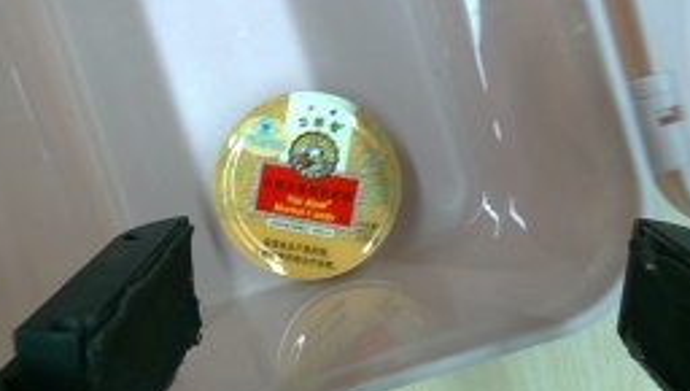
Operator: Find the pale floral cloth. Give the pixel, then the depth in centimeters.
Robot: This image doesn't seem to have a pale floral cloth in it.
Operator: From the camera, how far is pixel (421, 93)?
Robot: 24.1 centimeters
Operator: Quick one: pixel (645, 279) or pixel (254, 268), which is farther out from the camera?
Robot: Pixel (254, 268)
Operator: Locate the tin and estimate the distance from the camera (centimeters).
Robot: (308, 184), 21.8 centimeters
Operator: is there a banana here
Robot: No
